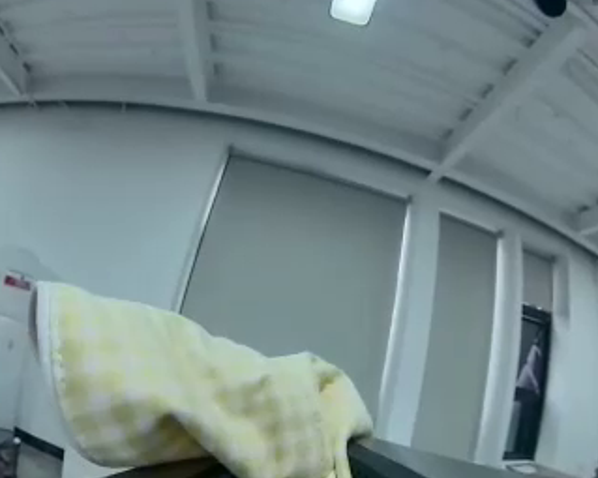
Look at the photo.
Which one is closer to the lens, pixel <96, 134> or pixel <398, 47>, in this image?
1: pixel <398, 47>
2: pixel <96, 134>
1
which is nearer, pixel <100, 231> or pixel <559, 310>
1: pixel <100, 231>
2: pixel <559, 310>
1
Estimate how far from the lens pixel <323, 81> is.
1: 6 ft
2: 13 ft
3: 3 ft
4: 28 ft
1
Looking at this photo, what's the depth of pixel <482, 372>?
1: 3 ft
2: 1 ft
3: 13 ft
4: 6 ft
4
does pixel <390, 298> sit further than 3.9 ft away from the lens
1: Yes
2: No
1
Roughly how far is pixel <96, 134> from pixel <100, 231> in the actual scene?
1: 6 ft
2: 2 ft
3: 11 ft
4: 3 ft
4
